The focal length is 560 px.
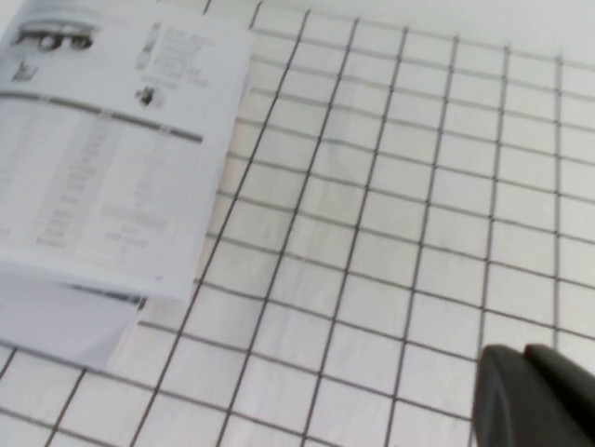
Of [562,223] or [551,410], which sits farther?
[562,223]

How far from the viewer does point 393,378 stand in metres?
0.367

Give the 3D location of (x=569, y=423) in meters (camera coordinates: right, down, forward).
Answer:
(0.042, 0.029, 0.087)

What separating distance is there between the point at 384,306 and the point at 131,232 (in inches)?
7.25

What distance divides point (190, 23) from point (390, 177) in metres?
0.235

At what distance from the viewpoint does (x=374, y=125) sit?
1.595 ft

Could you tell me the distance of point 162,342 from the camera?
37.2 centimetres

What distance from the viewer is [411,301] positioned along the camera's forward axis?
39.7cm

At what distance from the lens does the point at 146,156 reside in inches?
16.96

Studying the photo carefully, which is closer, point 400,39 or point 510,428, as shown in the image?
point 510,428

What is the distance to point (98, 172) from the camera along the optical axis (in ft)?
1.362

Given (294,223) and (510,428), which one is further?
(294,223)

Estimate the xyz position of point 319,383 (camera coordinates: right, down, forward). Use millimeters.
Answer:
(15, 95, 363)

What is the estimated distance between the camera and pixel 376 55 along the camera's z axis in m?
0.533

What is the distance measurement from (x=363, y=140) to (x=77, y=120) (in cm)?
22.8

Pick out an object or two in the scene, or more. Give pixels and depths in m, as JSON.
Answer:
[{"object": "book", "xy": [66, 316], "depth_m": 0.372}]

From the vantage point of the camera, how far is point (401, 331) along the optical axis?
38.4cm

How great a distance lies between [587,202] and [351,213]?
18.8 centimetres
